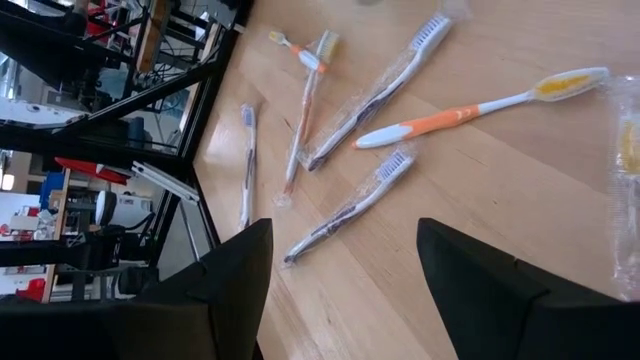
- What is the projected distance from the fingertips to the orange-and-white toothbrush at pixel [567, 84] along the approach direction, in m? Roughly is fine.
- Around 0.08 meters forward.
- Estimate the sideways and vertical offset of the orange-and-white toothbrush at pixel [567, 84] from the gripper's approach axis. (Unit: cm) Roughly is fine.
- The gripper should go 12 centimeters to the right and 4 centimeters up.
